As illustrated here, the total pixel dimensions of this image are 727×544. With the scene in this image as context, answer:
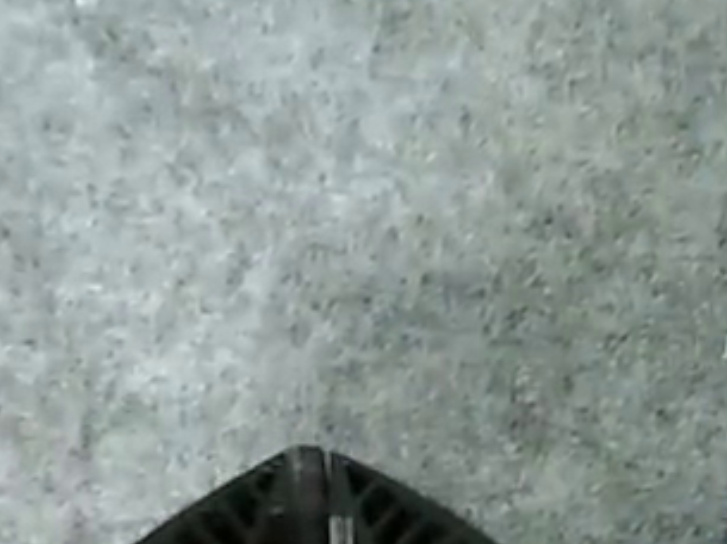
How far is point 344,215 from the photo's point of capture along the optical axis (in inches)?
5.63

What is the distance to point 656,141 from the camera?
0.486 ft

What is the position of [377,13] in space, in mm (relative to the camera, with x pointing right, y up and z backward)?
(2, 34, -142)

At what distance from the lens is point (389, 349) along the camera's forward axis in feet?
0.475

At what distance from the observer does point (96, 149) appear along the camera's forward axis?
0.138 metres

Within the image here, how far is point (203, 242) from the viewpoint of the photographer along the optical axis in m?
0.141

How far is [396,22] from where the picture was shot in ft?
0.467

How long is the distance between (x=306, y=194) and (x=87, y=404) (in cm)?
3.9

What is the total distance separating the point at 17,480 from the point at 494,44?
84mm

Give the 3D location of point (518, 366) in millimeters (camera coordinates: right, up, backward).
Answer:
(21, -13, -147)

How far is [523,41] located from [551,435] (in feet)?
0.175

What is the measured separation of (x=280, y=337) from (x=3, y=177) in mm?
40

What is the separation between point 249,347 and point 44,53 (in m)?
0.045

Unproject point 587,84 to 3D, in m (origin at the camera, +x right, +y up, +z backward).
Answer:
(0.030, 0.025, -0.146)

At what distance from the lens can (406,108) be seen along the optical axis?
0.470 feet

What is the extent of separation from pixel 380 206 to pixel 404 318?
1.5 centimetres

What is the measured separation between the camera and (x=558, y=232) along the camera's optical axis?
5.79 inches

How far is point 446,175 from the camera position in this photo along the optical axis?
0.144 m
